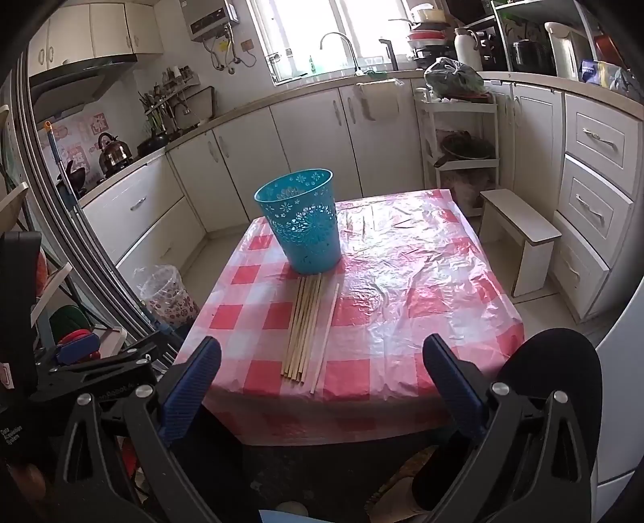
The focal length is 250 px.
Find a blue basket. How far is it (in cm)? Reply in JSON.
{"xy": [298, 204], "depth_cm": 33.1}
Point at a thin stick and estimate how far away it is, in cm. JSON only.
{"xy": [314, 384], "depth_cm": 26.6}
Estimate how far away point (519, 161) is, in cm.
75.0
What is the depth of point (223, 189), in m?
1.401
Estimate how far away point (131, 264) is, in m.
0.980
